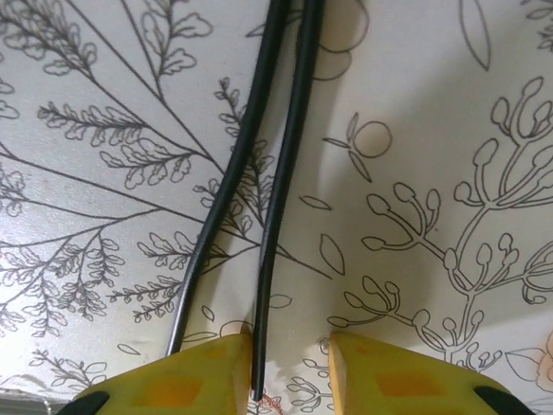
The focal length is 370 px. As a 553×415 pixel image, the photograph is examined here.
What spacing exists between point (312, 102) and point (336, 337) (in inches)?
2.15

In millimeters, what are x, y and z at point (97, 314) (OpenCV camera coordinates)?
(-41, 25, 86)

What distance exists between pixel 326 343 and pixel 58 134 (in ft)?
0.24

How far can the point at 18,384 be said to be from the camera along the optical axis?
9.7 cm

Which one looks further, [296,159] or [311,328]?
[311,328]

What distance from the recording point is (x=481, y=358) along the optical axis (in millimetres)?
94

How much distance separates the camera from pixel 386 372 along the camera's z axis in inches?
2.78

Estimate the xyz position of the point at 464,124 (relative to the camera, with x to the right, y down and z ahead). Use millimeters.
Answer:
(33, -15, 64)

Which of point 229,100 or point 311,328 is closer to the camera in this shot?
point 229,100

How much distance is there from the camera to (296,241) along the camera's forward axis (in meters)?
0.08

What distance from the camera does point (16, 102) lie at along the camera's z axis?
62 millimetres

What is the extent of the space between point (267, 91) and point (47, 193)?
0.151 ft

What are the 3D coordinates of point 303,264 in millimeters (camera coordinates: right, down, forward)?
(6, 12, 79)

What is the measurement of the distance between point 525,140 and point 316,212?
40 millimetres

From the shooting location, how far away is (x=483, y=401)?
60mm

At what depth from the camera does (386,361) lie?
2.89 inches

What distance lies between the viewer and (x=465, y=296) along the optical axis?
0.275 ft

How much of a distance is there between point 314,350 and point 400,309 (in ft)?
0.08

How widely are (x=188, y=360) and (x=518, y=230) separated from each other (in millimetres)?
73

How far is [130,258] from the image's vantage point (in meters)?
0.08
